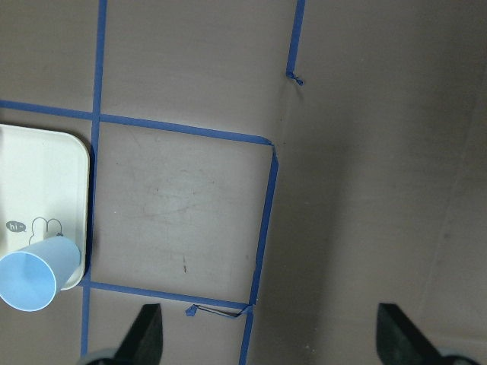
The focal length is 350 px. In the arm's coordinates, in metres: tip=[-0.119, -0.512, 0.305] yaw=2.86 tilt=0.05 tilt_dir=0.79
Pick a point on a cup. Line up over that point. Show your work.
Cup: at (34, 271)
Going straight down, the gripper lands at: (261, 189)
Gap right in the image ≈ -0.309 m
Gap up in the image ≈ -0.102 m
Image right, in the arm's axes = (cos(yaw), sin(yaw)) = (cos(2.86), sin(2.86)) = (-0.961, 0.278)
Image up, in the arm's axes = (-sin(yaw), cos(yaw)) = (-0.278, -0.961)
Move = gap right · image right + gap up · image up = -0.309 · (-0.961, 0.278) + (-0.102) · (-0.278, -0.961) = (0.325, 0.012) m
Goal = tip + move = (-0.119, -0.512) + (0.325, 0.012) = (0.206, -0.500) m
Length of the move = √(0.325² + 0.012²) = 0.325 m
Lined up already (within 0.02 m)? 0.325 ≥ 0.02, so no
